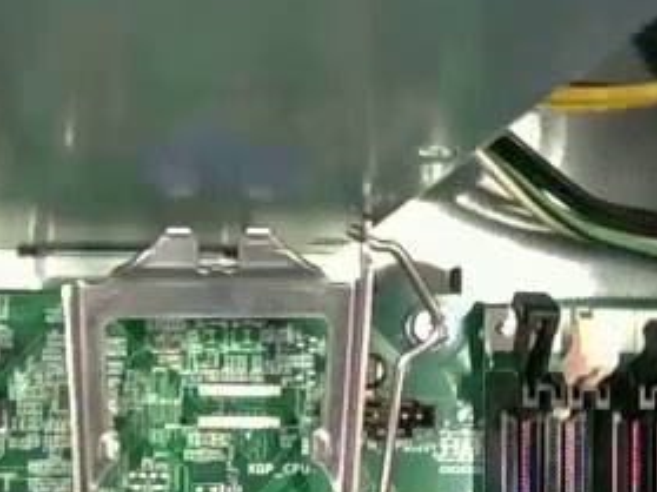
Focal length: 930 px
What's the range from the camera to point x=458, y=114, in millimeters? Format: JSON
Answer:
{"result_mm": 96}
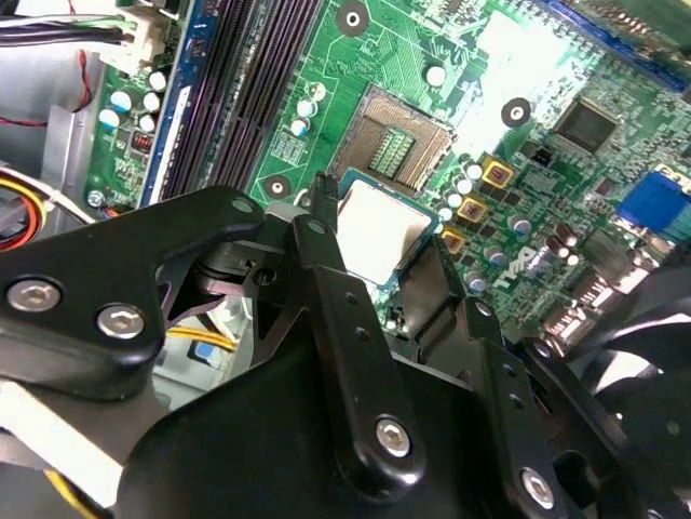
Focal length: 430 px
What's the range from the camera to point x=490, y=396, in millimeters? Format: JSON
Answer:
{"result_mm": 85}
